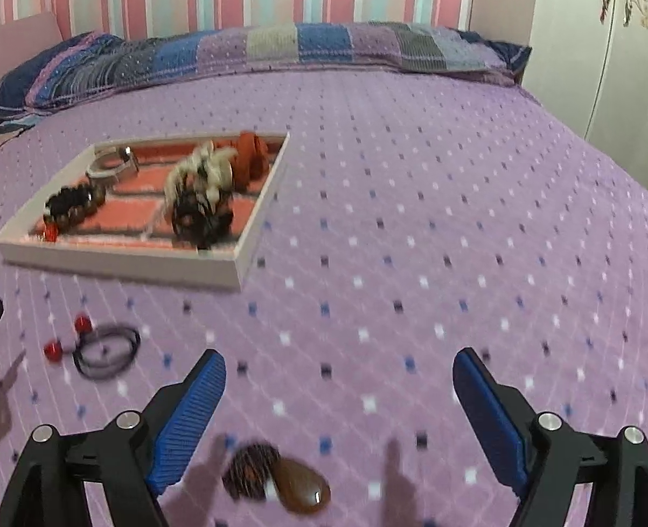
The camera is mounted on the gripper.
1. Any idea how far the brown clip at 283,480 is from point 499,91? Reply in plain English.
In the real scene, the brown clip at 283,480 and point 499,91 are separated by 114.5 centimetres, point to point.
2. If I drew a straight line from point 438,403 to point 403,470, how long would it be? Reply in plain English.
The 3D distance between point 438,403 and point 403,470 comes to 4.8 centimetres.
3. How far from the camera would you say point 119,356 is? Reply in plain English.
Point 119,356 lies at roughly 19.8 centimetres from the camera.
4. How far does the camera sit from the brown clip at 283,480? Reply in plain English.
The brown clip at 283,480 appears at a camera distance of 14.1 centimetres.
